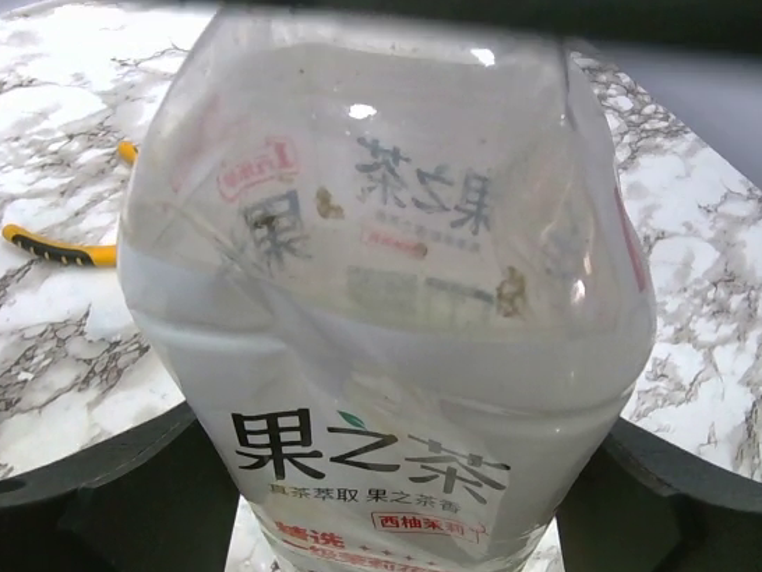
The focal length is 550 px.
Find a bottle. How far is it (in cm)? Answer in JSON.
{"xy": [384, 275], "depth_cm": 7.1}
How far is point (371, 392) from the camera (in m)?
0.081
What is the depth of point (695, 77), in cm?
60.4
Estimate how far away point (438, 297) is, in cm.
7.1
